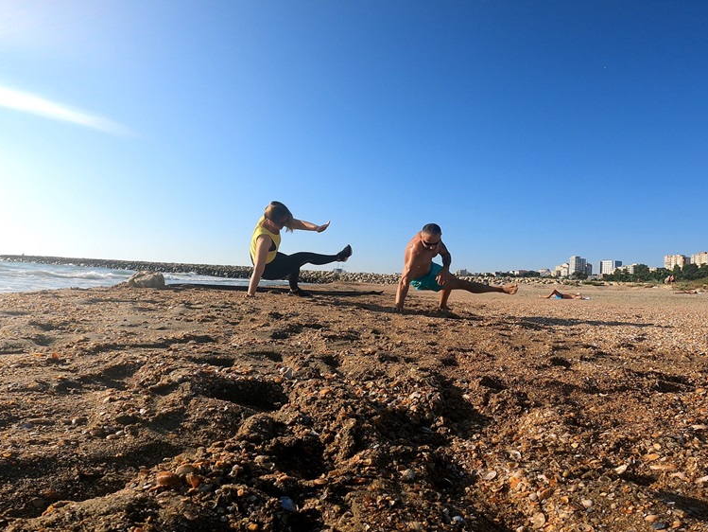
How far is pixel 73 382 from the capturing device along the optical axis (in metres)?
2.41

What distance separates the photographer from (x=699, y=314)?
6.72 meters

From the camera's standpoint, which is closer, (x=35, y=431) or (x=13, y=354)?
(x=35, y=431)

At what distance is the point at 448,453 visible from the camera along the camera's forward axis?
1977 millimetres

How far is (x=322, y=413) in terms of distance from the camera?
221cm

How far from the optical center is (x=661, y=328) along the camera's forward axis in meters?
5.39

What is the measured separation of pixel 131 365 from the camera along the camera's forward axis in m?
2.76

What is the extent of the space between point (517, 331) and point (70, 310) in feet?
15.5

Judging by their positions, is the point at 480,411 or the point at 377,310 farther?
the point at 377,310

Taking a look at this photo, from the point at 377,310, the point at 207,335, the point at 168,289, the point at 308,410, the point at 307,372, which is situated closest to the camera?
the point at 308,410

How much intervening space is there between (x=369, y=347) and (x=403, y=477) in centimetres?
195

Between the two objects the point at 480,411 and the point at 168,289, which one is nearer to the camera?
the point at 480,411

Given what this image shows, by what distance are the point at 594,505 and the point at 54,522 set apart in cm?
165

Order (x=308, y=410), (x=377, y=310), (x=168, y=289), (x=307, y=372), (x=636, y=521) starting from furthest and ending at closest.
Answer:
(x=168, y=289) → (x=377, y=310) → (x=307, y=372) → (x=308, y=410) → (x=636, y=521)

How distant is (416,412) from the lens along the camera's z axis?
2.32m

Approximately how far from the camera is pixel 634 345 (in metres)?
4.24

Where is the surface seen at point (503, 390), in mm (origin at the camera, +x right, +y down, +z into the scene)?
(852, 712, 2663)

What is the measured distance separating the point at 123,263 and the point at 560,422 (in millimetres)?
65221

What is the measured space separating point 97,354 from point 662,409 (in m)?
3.31

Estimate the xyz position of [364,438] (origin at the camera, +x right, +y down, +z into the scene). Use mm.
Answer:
(44, 733, 1970)

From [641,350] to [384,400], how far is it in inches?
109

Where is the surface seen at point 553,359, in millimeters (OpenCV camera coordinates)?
(1479, 693, 3465)

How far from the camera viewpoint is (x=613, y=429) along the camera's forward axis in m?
2.14
